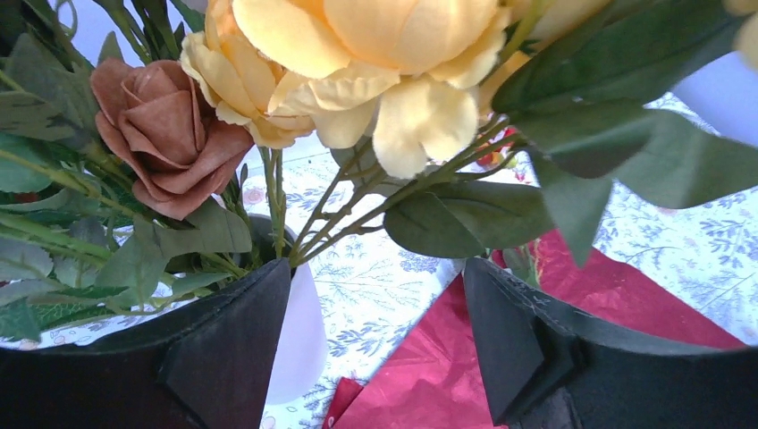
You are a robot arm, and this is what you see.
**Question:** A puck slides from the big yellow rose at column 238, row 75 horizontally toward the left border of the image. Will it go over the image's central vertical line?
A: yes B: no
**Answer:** B: no

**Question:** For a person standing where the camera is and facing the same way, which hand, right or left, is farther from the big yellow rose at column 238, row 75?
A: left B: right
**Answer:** B: right

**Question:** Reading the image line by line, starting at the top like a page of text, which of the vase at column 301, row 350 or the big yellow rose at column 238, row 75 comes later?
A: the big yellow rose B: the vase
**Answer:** B: the vase

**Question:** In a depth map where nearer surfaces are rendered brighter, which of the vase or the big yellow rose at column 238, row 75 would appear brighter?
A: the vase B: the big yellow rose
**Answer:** B: the big yellow rose

